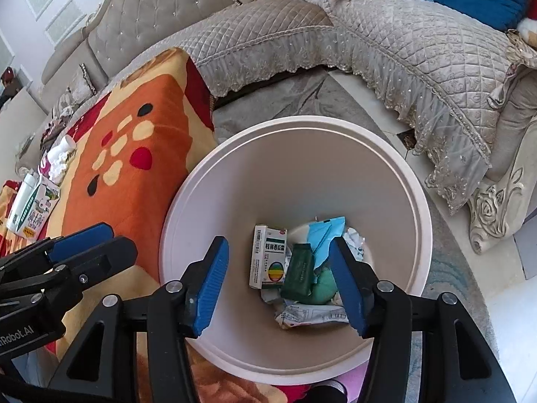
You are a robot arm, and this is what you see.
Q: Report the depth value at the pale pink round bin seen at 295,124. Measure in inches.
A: About 10 inches.
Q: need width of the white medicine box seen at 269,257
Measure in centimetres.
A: About 6 centimetres.
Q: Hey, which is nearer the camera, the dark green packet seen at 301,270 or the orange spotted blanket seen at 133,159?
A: The orange spotted blanket.
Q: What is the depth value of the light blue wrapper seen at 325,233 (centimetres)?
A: About 38 centimetres.
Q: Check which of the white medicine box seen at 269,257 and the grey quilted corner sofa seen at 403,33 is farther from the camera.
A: The grey quilted corner sofa.
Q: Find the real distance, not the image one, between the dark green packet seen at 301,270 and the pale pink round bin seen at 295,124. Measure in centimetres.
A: About 23 centimetres.
